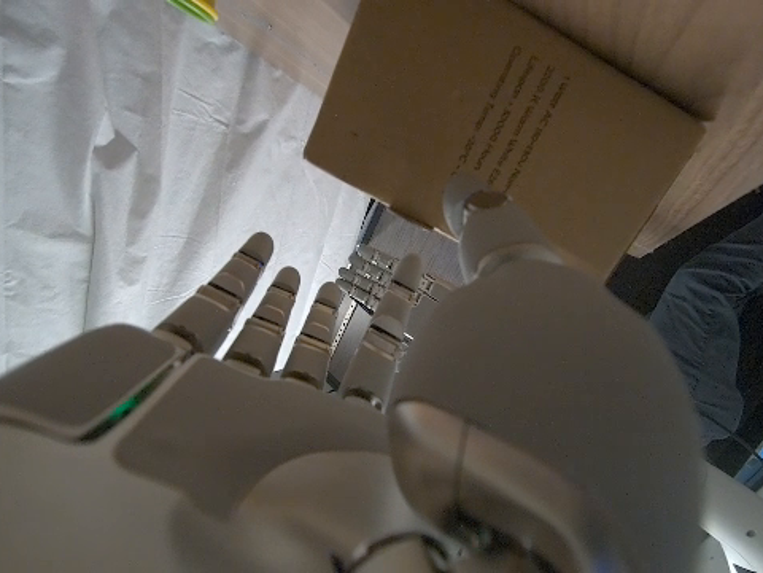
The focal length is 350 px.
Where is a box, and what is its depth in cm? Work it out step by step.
Location: (469, 93)
Edges: (345, 44), (646, 219)
Size in pixels = √((646 − 345)² + (219 − 44)²) = 348 px
True size ≈ 14.9 cm
Distance from the camera = focal length × true size ÷ size in pixels = 350 × 14.9 ÷ 348 = 15.0 cm
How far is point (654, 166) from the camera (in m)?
0.150
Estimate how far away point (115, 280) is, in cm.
69.5
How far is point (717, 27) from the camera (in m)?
0.103
